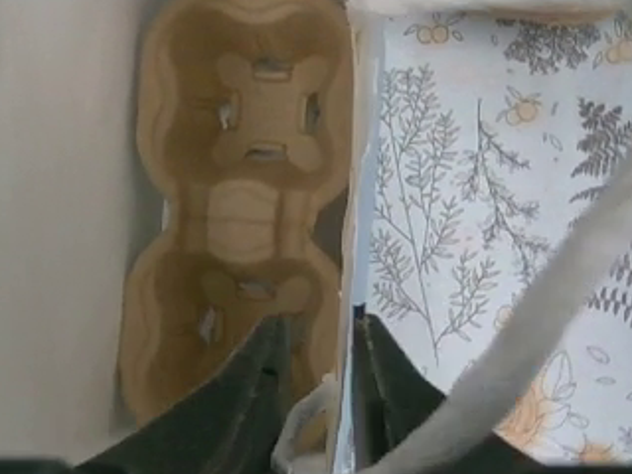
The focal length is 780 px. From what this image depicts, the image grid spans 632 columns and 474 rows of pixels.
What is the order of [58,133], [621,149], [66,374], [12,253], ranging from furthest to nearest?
[621,149] → [66,374] → [58,133] → [12,253]

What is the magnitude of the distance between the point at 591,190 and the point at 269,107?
0.552ft

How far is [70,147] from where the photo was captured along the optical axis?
0.29 m

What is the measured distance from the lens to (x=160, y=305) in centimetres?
34.8

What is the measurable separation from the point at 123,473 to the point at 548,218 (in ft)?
1.14

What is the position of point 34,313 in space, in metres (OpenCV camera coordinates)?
(-0.099, 0.027, 0.274)

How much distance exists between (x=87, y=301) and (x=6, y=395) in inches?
2.64

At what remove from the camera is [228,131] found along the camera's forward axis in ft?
1.28

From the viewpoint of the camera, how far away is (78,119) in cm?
29.8

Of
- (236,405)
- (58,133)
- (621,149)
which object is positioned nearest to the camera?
(236,405)

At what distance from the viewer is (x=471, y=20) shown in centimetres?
40.4

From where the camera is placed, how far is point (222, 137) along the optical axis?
1.275 ft

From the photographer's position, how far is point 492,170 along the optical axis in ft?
1.31

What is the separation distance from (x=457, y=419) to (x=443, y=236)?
31.3 cm

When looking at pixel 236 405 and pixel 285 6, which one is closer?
pixel 236 405

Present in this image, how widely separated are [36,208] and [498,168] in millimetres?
232

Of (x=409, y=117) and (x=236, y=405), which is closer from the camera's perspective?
(x=236, y=405)

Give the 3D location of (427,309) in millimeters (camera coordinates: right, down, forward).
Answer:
(57, 37, 399)

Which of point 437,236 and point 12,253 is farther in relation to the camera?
point 437,236

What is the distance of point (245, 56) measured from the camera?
0.38 m

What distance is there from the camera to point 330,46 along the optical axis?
0.36 m

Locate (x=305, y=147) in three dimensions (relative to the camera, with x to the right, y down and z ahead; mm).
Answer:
(-5, -44, 381)

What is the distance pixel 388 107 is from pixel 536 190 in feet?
0.29
